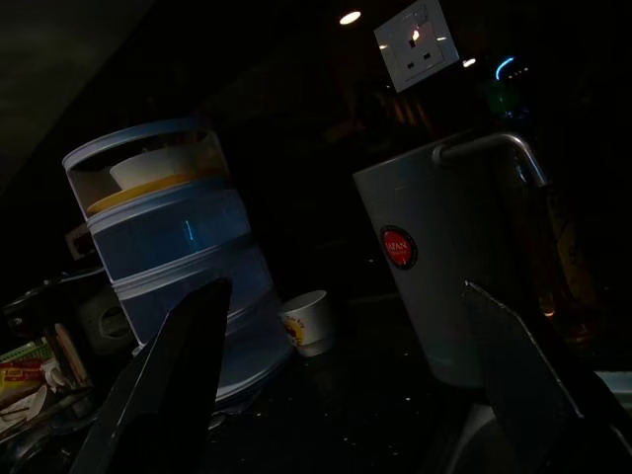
Can you tell how far the spot at pixel <136, 328> is from the camera (centimeters)?
58.8 cm
What's the z-distance of the spot at pixel <172, 142> from the camera (centimeters)?
56.0 cm
Give the depth of the spot at pixel <50, 85> relative to the camera. In centimeters, please.
77.9 cm
please estimate depth for the spot at pixel <21, 454>
In centimeters, please.
73.5 cm
